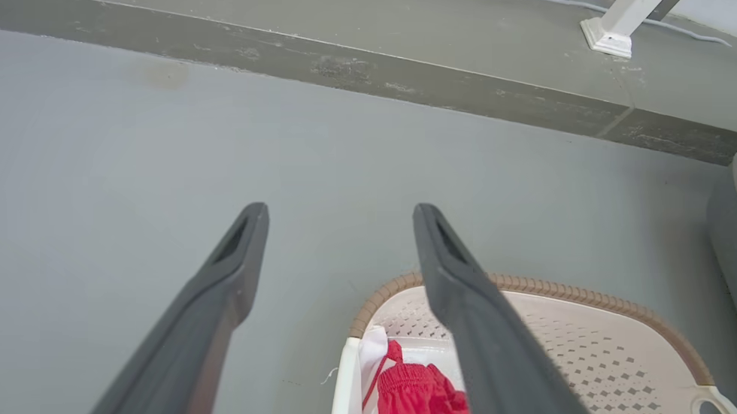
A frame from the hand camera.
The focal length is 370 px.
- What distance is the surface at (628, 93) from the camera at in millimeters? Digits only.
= 582
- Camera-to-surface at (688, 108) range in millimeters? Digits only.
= 600
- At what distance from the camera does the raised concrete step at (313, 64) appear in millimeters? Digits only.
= 519
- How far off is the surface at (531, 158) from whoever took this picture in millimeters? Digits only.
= 572
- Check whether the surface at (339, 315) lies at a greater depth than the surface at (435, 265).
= yes
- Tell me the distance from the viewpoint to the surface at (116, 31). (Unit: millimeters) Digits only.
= 474
